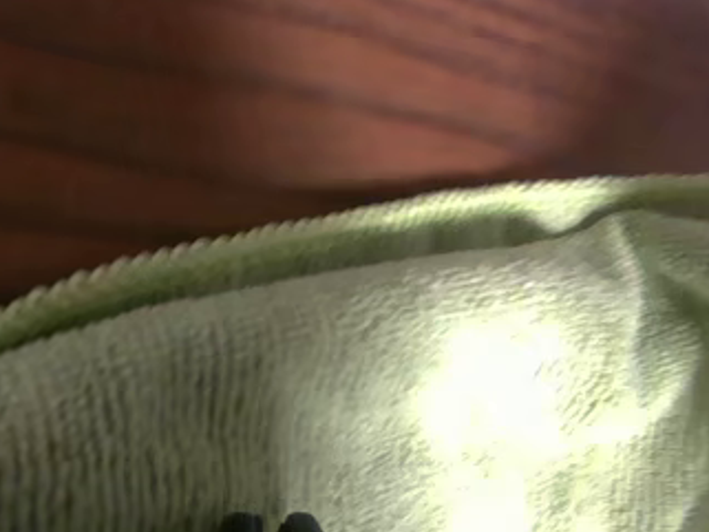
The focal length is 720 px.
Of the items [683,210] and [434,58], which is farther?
[683,210]

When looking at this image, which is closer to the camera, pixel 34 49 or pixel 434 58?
pixel 34 49

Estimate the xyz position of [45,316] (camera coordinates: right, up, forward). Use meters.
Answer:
(-0.037, -0.006, 0.083)

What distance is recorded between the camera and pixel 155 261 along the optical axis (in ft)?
0.304

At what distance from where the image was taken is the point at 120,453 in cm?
8.2

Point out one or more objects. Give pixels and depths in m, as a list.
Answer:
- cloth (502,407): 0.123 m

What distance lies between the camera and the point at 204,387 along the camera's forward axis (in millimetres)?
89

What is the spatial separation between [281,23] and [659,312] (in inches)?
3.52

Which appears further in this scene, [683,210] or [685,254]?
[683,210]

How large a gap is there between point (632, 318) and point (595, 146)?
0.049 meters

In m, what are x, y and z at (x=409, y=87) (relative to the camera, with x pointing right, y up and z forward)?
(0.009, 0.032, 0.132)

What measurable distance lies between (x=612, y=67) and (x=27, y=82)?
133 mm

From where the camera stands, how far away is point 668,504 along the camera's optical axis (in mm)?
148

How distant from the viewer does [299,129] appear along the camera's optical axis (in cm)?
11.6

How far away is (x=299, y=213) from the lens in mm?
115

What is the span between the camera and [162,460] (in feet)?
0.280

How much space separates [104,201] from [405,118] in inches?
2.31

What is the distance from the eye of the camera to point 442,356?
11.3cm
